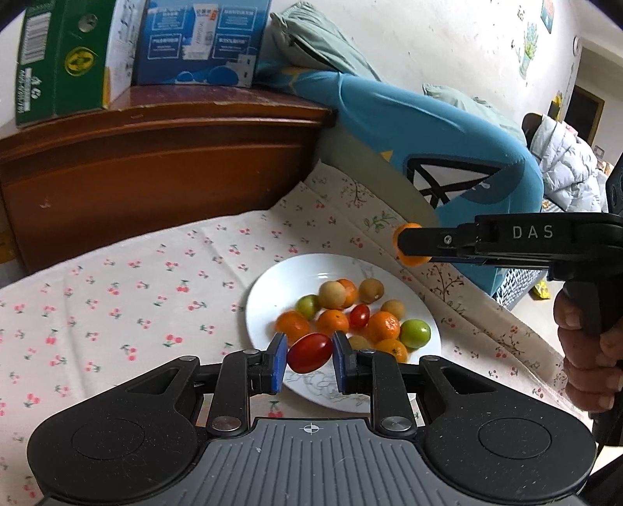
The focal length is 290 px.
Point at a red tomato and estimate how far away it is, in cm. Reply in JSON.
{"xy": [310, 352], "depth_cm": 14.2}
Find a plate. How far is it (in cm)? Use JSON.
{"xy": [269, 296], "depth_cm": 28.9}
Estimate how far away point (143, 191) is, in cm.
30.4
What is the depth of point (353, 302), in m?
0.292
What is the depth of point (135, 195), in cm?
30.1
